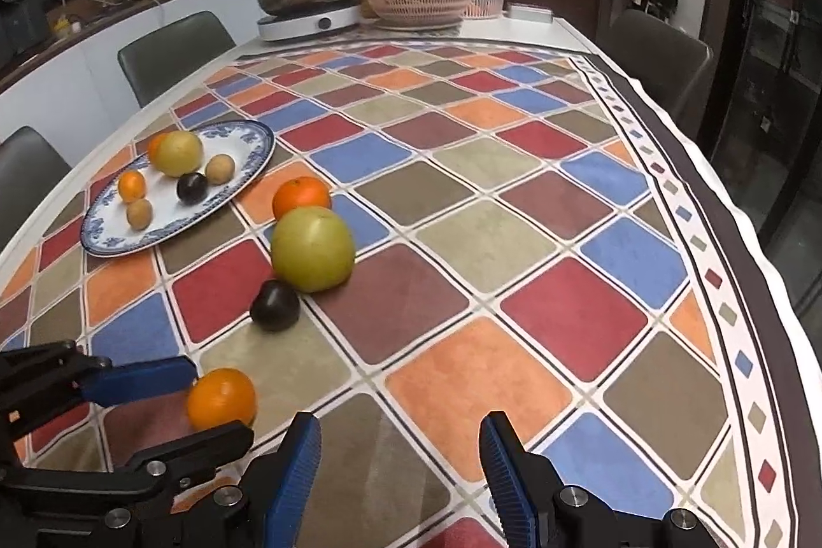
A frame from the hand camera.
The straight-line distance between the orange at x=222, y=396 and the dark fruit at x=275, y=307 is 6 centimetres.
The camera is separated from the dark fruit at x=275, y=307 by 20 centimetres.
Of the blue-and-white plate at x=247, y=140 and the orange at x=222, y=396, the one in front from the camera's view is the orange.
